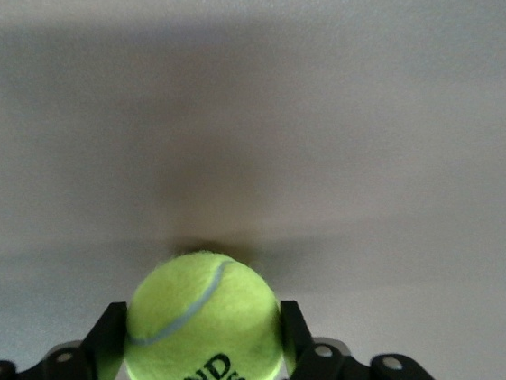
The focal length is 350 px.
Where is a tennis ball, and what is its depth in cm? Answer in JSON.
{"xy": [203, 341], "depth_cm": 12.2}
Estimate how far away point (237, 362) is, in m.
0.123
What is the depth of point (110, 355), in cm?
13.0
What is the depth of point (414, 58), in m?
0.129
